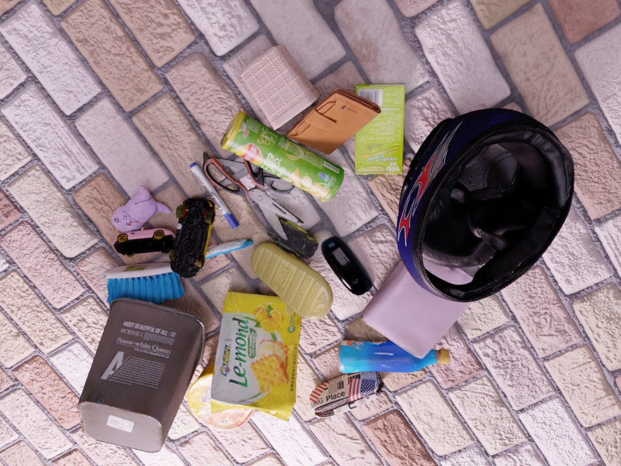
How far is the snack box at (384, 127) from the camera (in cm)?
104.3
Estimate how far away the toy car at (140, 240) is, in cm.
115.4
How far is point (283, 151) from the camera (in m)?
1.002
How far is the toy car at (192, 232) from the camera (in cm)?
112.7
